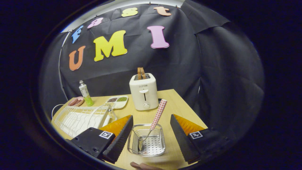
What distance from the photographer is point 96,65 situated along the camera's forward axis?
0.549 metres

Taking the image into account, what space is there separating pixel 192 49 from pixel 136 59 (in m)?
0.529

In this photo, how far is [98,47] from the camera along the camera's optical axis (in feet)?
1.603

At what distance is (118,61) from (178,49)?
54.3 cm

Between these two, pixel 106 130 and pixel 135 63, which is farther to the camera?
pixel 135 63

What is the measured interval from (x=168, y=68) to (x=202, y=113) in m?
0.633

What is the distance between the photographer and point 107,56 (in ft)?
1.777

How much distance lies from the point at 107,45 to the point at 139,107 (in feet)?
2.183

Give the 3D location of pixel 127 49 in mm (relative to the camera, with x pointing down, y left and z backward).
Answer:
(-366, 223, -546)

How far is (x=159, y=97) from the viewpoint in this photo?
0.491 m

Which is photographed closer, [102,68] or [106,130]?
[106,130]

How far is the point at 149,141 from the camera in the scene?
7.06 inches

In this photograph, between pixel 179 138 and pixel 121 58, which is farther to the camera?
pixel 121 58

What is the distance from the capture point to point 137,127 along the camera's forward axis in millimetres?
253

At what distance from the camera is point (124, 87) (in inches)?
25.49

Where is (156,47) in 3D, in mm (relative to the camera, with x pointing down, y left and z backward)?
(-381, -28, -557)

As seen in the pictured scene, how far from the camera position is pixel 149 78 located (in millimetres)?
336
